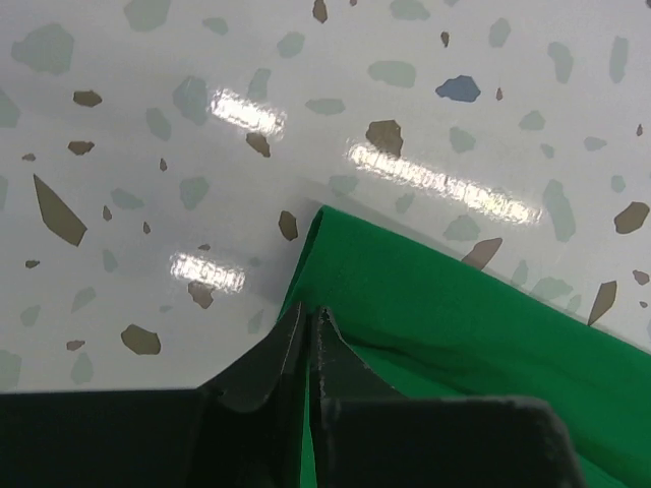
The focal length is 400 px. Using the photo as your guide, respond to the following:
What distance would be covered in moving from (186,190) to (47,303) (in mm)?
84

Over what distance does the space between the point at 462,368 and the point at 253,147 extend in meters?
0.15

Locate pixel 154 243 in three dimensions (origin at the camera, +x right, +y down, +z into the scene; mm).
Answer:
(-80, -2, 177)

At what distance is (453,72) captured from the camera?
171mm

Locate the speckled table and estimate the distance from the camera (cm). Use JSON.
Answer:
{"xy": [153, 151], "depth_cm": 16.8}

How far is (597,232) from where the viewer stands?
0.19 m

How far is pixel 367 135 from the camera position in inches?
6.86

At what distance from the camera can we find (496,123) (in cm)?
17.8

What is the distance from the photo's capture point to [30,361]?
0.606 ft

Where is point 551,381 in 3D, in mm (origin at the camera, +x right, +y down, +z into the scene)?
(115, 70, 205)

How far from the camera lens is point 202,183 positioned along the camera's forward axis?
0.17 m

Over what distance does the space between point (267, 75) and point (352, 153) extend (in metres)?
0.05

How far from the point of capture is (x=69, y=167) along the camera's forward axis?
0.17 metres

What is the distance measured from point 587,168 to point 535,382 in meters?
0.11

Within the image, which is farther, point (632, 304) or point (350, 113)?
point (632, 304)

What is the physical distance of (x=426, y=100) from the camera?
0.568 ft

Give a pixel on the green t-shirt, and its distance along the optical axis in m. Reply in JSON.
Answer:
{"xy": [458, 324], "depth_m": 0.190}

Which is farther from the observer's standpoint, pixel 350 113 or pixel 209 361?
pixel 209 361
